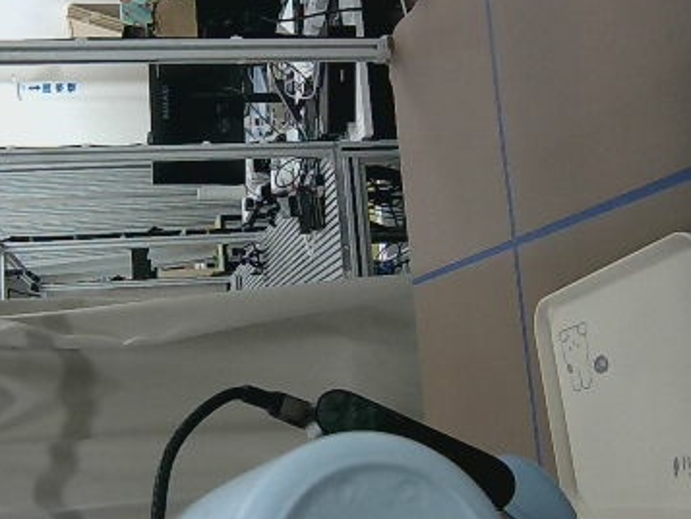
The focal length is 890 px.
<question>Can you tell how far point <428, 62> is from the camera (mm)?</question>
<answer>1288 mm</answer>
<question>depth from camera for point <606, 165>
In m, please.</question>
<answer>0.830 m</answer>
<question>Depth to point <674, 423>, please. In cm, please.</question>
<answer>74.8 cm</answer>
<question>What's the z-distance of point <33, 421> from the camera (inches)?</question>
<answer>70.9 in</answer>
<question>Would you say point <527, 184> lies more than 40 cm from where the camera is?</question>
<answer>yes</answer>
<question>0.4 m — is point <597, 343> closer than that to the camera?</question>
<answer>no</answer>
